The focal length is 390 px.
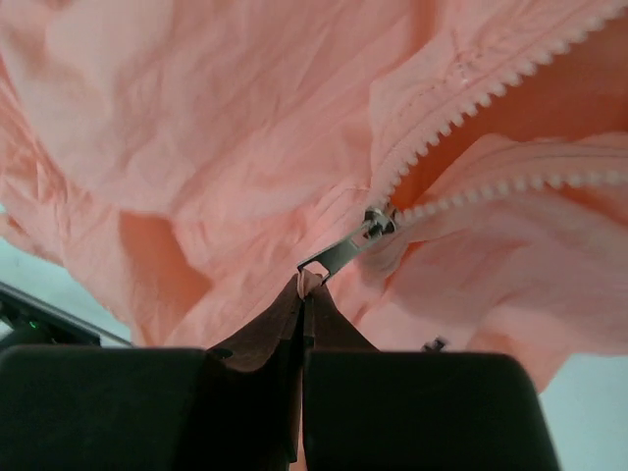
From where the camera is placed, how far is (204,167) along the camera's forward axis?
9.34 inches

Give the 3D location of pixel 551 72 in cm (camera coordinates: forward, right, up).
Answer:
(16.4, 9.9, 6.9)

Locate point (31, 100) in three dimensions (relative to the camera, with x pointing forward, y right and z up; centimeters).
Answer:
(25.2, -19.2, 8.7)

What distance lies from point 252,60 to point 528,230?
159mm

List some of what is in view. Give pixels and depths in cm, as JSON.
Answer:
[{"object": "slider", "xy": [378, 224], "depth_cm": 15.6}]

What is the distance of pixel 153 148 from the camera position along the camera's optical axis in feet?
0.792

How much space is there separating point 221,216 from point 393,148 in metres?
0.135

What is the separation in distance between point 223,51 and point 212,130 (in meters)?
0.044

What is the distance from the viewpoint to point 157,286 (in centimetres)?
28.9

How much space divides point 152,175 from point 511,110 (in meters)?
0.214

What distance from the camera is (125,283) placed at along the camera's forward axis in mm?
285

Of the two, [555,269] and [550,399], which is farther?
[550,399]

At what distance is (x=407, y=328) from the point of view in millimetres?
229

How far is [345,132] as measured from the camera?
19.8cm

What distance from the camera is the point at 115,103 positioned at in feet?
0.749

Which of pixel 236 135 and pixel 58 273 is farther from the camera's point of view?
pixel 58 273

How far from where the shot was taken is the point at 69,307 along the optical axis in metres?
0.472

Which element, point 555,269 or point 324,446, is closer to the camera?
point 324,446
